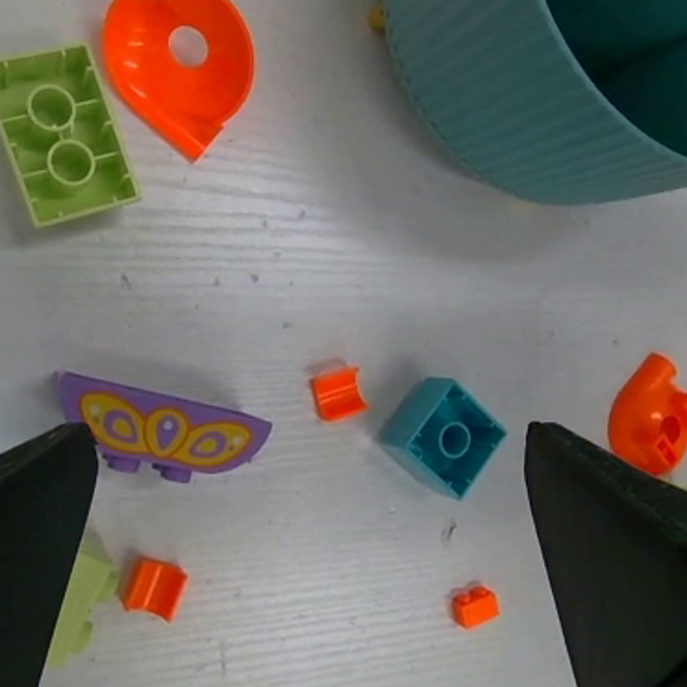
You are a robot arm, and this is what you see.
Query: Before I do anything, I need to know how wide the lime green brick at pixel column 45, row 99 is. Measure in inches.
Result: 1.2 inches
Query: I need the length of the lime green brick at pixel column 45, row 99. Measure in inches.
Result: 1.8 inches or so.
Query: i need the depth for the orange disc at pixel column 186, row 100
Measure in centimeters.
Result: The orange disc at pixel column 186, row 100 sits about 23.4 centimeters away.
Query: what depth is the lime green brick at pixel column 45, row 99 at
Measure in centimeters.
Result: 20.8 centimeters or so.
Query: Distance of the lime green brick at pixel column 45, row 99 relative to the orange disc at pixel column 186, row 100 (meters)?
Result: It comes to 0.045 meters.
